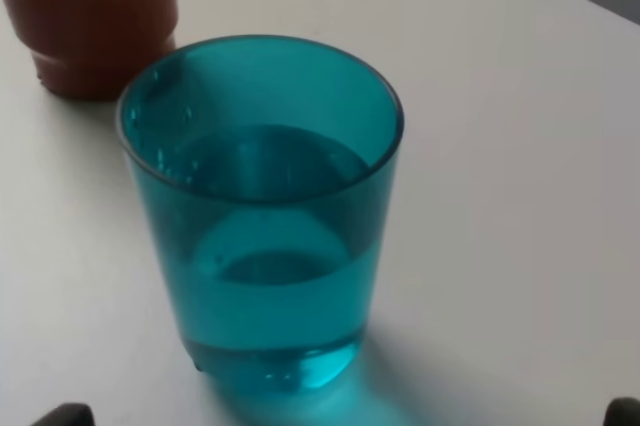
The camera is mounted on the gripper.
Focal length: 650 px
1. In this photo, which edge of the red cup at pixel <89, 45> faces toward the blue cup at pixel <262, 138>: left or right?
right
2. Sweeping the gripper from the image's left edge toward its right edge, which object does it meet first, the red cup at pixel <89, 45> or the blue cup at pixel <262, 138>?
the red cup
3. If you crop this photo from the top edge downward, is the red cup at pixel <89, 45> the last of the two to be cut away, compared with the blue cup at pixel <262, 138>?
no
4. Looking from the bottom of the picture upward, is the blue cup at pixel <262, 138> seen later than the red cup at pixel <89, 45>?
no
